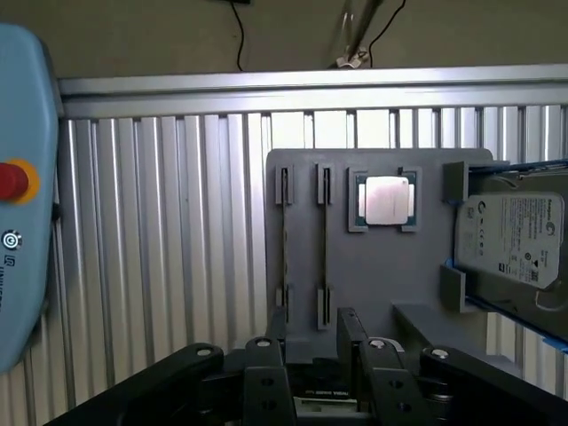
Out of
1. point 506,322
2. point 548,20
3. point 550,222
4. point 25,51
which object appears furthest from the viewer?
point 548,20

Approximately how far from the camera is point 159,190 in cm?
32.9

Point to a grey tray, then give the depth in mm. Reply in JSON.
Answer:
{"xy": [382, 284], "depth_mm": 325}

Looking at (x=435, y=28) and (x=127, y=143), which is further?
(x=435, y=28)

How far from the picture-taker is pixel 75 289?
33.4cm

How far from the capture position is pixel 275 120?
1.064 feet

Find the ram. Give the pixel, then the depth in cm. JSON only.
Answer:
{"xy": [324, 249], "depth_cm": 32.3}

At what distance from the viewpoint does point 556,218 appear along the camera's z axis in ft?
0.667

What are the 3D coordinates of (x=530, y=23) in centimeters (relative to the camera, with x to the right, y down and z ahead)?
(81.5, -63.9, 114.1)

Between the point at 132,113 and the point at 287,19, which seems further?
the point at 287,19

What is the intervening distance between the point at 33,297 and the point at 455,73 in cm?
42.6

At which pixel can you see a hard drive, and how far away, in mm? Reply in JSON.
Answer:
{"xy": [510, 234], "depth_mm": 242}

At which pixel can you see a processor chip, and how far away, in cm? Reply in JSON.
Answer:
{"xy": [386, 200], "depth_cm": 30.7}

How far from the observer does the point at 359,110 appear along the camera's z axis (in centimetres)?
32.5

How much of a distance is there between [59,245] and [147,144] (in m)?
0.130

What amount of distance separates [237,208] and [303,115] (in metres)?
0.106

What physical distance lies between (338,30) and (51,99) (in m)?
1.075

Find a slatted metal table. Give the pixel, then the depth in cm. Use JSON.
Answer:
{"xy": [161, 249], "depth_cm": 33.1}

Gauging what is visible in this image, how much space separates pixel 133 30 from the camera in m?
1.154

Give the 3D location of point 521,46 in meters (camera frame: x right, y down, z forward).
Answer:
(0.788, -0.565, 1.143)

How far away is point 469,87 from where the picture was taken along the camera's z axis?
0.324 metres

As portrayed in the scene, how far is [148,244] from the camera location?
13.04 inches
